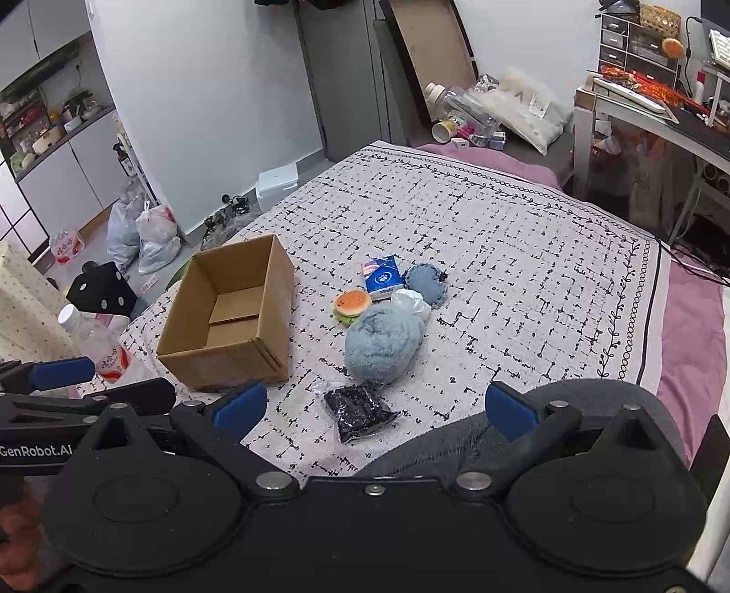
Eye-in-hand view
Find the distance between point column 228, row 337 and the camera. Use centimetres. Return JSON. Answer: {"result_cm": 48}
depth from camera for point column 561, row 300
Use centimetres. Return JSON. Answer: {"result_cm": 43}
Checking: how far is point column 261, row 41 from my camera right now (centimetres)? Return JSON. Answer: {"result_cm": 118}
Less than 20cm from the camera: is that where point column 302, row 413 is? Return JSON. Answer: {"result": false}
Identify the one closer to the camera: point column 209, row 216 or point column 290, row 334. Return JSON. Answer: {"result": "point column 290, row 334"}
